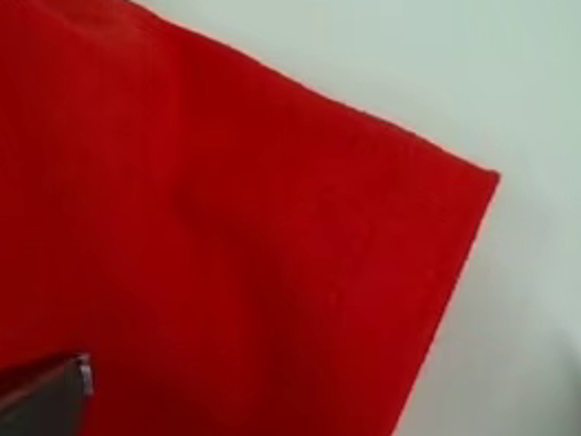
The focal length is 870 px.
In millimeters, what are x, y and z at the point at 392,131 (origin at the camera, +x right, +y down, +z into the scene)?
(13, -11, 108)

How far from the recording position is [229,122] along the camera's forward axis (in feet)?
0.355

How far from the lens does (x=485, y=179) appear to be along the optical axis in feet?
0.351

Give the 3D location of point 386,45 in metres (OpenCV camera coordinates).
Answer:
(0.013, -0.023, 0.115)

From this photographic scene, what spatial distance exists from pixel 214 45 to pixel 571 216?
0.164 ft

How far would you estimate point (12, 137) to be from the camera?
0.103 m

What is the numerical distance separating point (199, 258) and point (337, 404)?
0.94 inches

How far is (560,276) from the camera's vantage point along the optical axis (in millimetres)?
105

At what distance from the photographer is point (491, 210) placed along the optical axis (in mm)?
108

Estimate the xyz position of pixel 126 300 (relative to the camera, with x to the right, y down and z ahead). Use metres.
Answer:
(-0.019, 0.010, 0.101)

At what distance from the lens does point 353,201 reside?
0.345 feet

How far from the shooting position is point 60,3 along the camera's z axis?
0.115 meters

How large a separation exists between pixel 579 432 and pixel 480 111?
0.042 meters

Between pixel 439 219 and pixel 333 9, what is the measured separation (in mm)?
33

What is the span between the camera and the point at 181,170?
0.107 metres

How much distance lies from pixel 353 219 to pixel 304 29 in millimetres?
28

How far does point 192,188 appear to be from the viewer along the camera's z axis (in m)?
0.106
